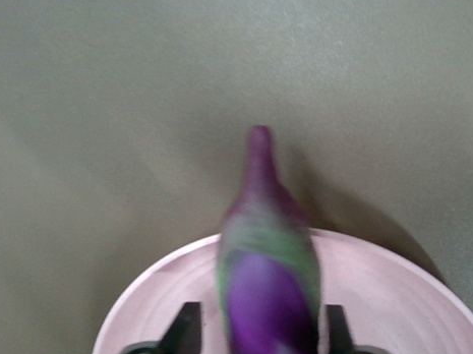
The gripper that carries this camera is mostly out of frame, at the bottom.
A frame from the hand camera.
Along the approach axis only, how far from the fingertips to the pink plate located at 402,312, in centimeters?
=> 2 cm.
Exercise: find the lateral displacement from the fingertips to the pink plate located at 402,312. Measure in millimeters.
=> 64 mm to the right.
